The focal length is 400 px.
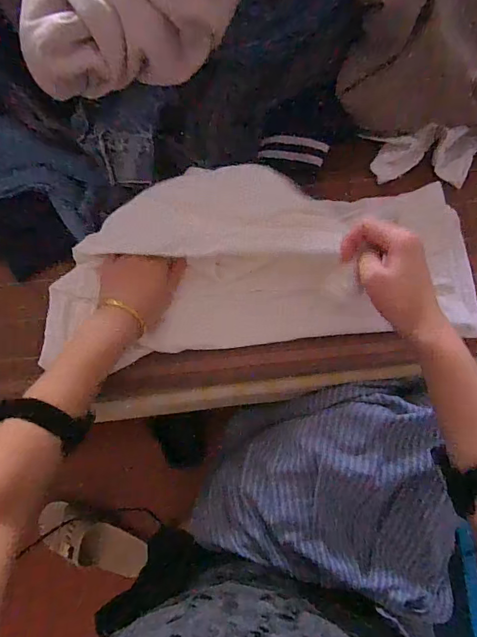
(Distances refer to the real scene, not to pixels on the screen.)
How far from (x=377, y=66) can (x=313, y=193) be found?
0.155 m

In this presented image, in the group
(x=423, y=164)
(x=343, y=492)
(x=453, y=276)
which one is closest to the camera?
(x=343, y=492)

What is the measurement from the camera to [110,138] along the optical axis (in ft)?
1.585

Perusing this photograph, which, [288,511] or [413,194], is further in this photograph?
[413,194]

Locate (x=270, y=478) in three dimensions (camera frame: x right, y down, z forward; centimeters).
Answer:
(4.1, 19.5, 46.2)

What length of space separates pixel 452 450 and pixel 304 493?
7.12 inches

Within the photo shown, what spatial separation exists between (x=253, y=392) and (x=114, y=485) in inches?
21.09

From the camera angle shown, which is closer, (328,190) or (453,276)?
(453,276)

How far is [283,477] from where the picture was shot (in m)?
0.454

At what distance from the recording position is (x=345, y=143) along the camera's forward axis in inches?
20.98

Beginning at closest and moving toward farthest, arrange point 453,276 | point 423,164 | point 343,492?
point 343,492, point 453,276, point 423,164

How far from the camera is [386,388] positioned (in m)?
0.464

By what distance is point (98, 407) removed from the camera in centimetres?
47.1

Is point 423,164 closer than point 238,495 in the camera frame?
No

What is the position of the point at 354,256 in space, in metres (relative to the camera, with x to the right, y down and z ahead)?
(0.108, -0.054, 0.363)

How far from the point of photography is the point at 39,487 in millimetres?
362

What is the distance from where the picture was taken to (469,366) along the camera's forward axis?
32.0 cm

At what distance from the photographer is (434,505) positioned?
43.4cm

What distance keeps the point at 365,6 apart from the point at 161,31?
0.747 feet

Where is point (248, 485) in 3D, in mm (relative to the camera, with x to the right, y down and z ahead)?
(14, 208, 472)

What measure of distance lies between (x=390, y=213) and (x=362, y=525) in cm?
39.0

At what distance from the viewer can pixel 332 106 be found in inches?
20.42

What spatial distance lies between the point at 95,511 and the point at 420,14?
3.245 feet
